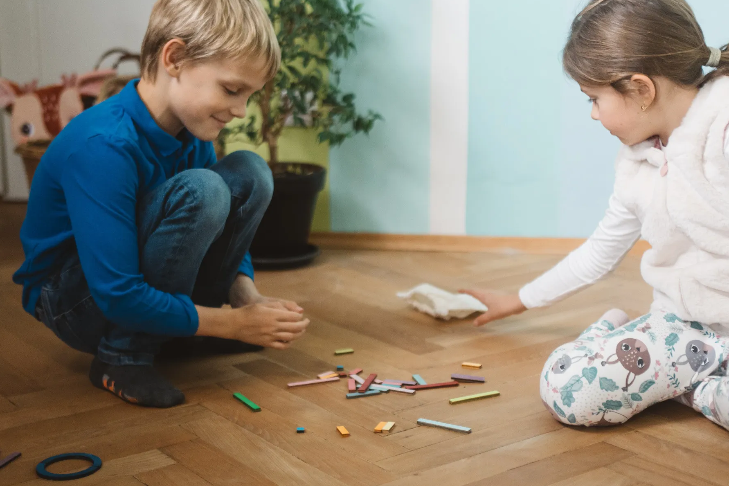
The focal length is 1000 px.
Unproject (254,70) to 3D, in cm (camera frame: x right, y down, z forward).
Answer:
(-18, -29, 168)

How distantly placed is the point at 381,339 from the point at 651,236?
2.11ft

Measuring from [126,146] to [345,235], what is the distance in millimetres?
1266

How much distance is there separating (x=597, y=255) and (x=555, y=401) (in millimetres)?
352

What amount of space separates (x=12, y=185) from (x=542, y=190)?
184 centimetres

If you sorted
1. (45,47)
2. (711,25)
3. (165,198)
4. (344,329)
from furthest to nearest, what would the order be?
(45,47) > (711,25) > (344,329) > (165,198)

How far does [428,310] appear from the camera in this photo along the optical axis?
7.12ft

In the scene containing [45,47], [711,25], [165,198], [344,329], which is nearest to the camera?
[165,198]

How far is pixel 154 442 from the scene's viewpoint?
153 cm

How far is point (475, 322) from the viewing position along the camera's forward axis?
1993mm

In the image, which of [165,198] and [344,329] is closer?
[165,198]

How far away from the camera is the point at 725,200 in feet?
4.93

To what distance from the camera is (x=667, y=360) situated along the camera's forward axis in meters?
1.57

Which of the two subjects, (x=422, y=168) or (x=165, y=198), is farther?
(x=422, y=168)

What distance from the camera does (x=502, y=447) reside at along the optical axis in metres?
1.49

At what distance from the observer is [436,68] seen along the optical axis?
8.98ft

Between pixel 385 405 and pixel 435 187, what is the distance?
123cm

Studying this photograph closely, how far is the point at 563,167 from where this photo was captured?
271 cm

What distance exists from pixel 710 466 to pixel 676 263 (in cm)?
36

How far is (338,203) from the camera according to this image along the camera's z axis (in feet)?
9.45

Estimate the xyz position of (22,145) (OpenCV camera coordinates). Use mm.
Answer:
(-1018, -289, 3017)

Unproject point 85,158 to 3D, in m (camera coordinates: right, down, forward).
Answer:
(-0.45, -0.14, 1.64)

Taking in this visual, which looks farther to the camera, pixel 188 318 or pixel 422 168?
pixel 422 168
